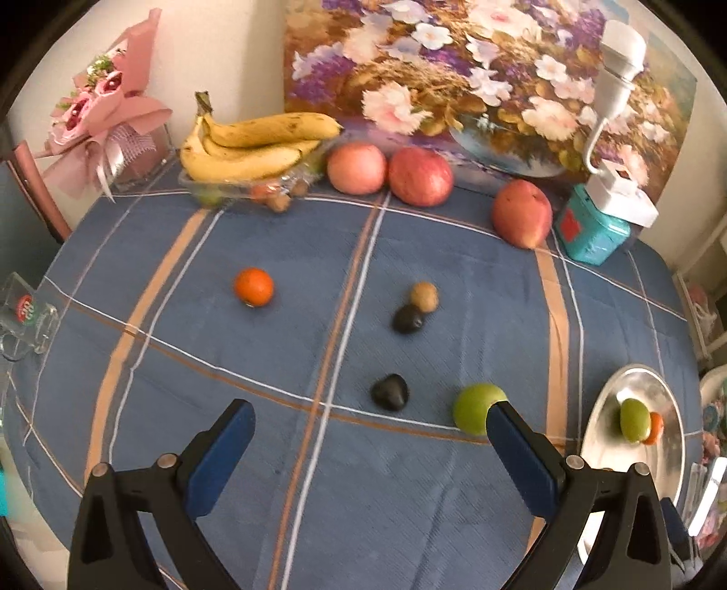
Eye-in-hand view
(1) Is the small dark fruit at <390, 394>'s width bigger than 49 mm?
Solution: No
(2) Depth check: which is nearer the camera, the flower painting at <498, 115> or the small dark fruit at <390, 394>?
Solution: small dark fruit
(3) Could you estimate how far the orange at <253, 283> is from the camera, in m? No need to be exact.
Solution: 0.22
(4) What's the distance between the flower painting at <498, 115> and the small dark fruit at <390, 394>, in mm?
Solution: 344
